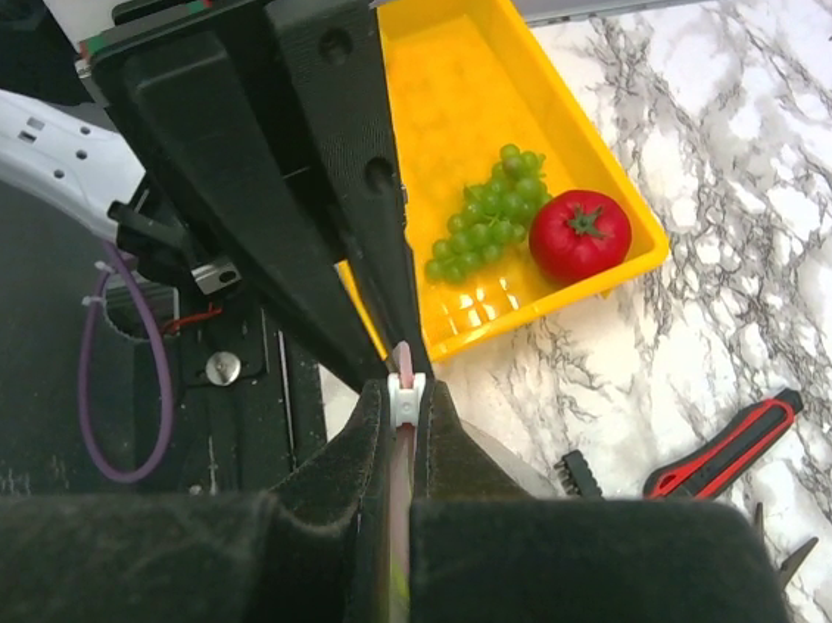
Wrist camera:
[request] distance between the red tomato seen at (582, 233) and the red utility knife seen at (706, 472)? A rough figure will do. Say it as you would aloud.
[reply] Two hundred six millimetres
